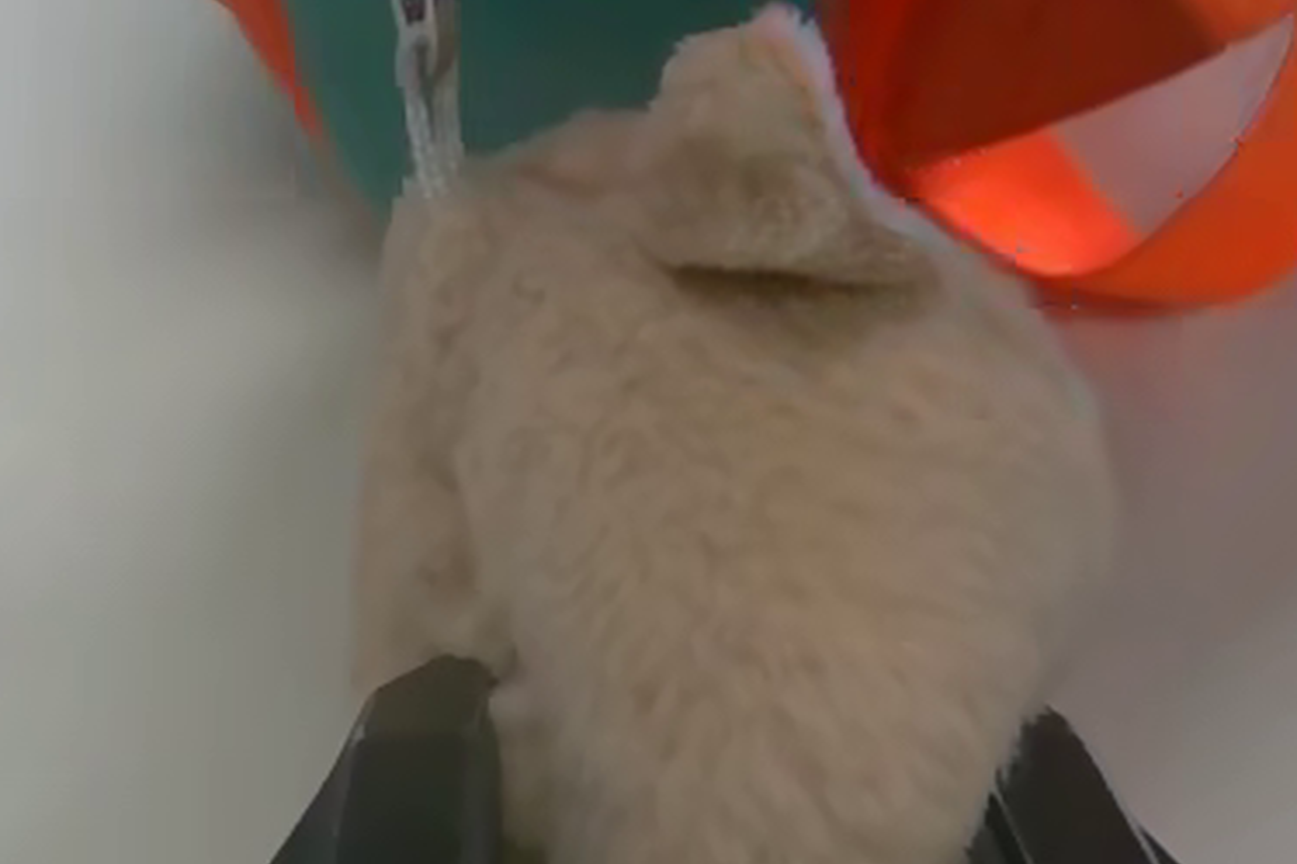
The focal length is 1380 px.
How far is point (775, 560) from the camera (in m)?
0.074
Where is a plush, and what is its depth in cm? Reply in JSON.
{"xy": [736, 463], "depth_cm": 7.7}
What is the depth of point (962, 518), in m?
0.077
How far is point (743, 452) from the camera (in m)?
0.078
